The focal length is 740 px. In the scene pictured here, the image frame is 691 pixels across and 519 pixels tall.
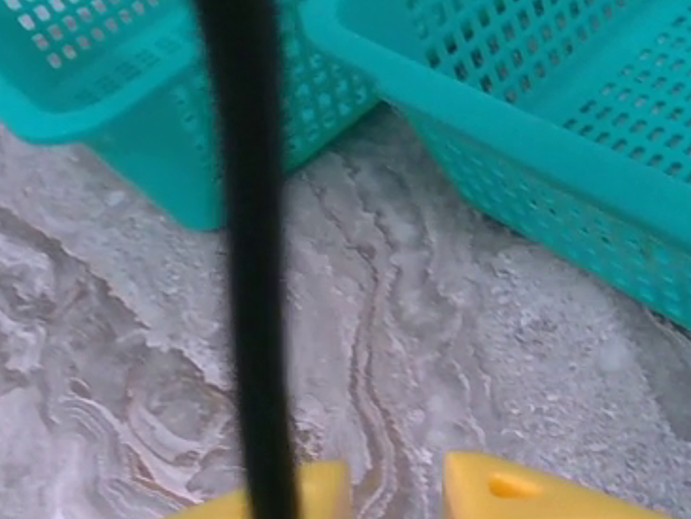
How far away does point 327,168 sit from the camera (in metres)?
0.361

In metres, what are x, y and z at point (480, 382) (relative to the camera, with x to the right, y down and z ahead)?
(0.049, 0.044, 0.268)

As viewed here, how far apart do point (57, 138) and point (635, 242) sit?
0.622 ft

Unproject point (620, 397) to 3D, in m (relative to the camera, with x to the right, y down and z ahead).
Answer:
(0.094, 0.047, 0.250)

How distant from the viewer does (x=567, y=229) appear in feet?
0.819

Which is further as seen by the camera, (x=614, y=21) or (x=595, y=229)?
(x=614, y=21)

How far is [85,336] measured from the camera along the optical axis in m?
0.334

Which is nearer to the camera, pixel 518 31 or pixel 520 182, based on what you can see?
pixel 520 182

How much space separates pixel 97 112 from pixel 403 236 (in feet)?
0.444

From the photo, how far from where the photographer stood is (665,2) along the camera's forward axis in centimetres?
36.5

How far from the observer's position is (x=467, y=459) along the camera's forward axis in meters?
0.089

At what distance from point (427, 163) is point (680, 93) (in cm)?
12.0

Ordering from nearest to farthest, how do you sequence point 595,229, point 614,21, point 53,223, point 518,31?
point 595,229 < point 518,31 < point 614,21 < point 53,223

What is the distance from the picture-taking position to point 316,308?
1.017ft

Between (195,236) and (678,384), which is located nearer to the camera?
(678,384)

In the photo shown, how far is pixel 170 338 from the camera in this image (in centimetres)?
32.1

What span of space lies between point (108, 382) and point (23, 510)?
0.056m

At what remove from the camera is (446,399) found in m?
0.268

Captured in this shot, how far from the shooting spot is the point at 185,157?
0.988 feet

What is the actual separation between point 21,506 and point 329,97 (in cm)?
21.0

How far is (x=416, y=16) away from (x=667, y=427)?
0.176 metres

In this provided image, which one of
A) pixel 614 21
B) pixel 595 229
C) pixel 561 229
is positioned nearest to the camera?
pixel 595 229

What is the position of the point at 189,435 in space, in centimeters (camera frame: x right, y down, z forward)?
(-5.9, 6.6, 28.8)
